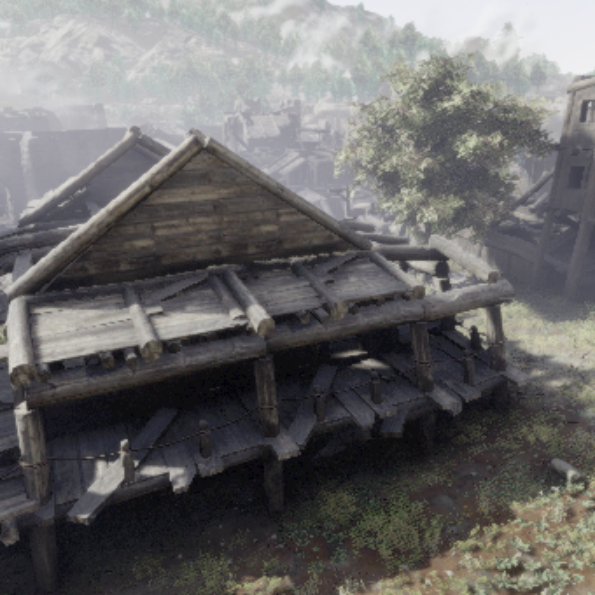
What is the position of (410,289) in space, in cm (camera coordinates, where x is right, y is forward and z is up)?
(274, 1343, 20)

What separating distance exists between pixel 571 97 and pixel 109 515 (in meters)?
24.3

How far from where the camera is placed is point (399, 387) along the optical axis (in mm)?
14203

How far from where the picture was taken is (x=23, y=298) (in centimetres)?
1172

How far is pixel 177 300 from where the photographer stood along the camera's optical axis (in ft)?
40.4

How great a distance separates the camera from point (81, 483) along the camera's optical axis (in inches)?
435

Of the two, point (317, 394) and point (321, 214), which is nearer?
point (317, 394)

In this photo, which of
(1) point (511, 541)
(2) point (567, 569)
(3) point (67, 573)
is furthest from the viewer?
(3) point (67, 573)

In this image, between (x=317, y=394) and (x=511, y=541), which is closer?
(x=511, y=541)

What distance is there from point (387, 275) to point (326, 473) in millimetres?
5117

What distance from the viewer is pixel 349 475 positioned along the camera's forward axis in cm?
1373

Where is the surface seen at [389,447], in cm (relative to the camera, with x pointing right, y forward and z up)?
(239, 1447, -385)

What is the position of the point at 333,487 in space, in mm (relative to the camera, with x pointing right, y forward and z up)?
(859, 13168, -4426)

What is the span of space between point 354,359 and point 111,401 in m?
6.40

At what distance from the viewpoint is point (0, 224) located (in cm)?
4724

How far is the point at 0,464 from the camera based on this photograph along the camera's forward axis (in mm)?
11865

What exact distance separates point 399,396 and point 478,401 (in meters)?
3.74

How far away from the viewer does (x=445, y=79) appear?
24.9m

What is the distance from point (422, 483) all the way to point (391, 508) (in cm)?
168

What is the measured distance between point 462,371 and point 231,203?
7572 mm

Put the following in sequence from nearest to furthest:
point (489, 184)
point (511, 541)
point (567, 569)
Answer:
point (567, 569)
point (511, 541)
point (489, 184)

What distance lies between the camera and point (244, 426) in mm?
12637
